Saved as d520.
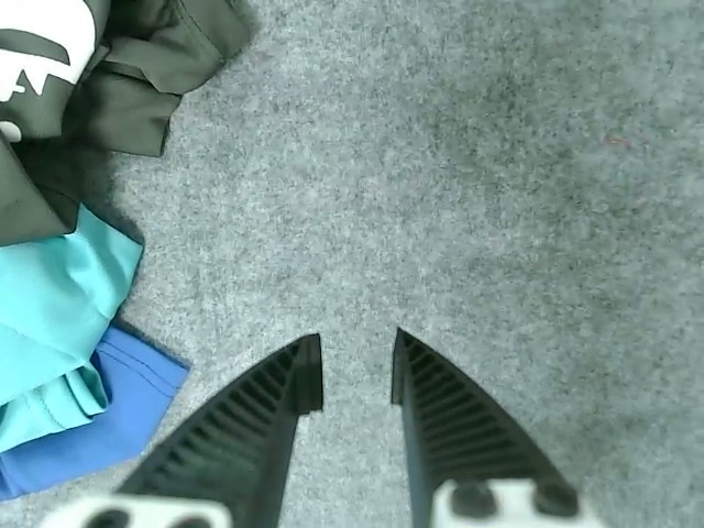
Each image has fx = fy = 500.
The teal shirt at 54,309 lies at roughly 0.216 m from the camera.
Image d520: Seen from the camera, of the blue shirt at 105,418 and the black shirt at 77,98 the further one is the blue shirt.
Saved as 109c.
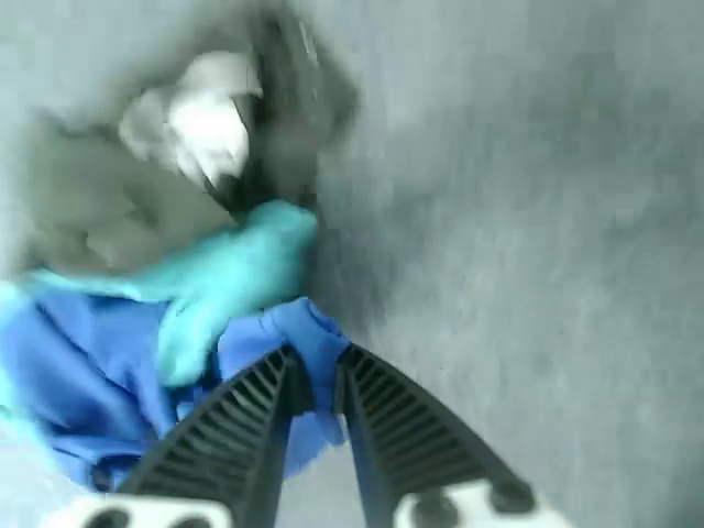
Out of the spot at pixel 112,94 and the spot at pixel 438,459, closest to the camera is the spot at pixel 438,459.
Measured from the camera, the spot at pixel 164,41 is 0.318 m away.
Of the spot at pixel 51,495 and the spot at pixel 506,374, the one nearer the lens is the spot at pixel 506,374.
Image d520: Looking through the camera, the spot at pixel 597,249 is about 0.231 m away.
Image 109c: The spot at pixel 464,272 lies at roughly 0.269 m from the camera.
